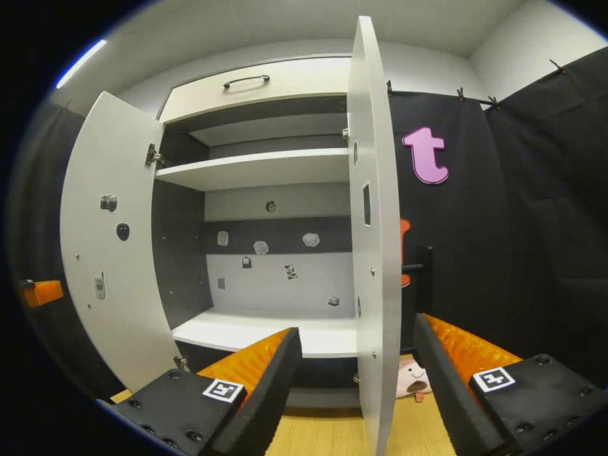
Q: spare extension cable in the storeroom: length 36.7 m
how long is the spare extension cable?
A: 36.7 m
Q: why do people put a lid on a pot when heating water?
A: It traps heat so the water boils faster.
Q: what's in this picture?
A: A wide-angle view of an open white cabinet with empty shelves, black curtains around it and black-and-orange gripper fingers in the foreground.
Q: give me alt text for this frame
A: Robot gripper facing a white cabinet with its doors open.
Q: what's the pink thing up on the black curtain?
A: a letter t
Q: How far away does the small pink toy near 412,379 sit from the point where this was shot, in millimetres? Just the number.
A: 166
